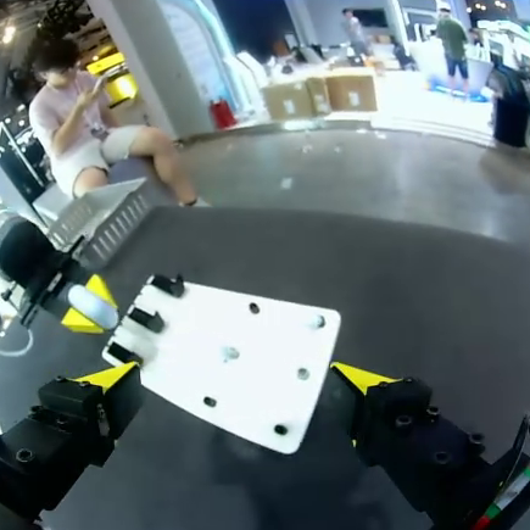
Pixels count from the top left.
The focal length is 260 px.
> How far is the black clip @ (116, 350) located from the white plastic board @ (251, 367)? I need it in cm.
18.1 centimeters
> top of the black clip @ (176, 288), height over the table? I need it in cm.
2.9 centimeters
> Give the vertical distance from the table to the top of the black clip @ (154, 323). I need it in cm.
3.1 centimeters
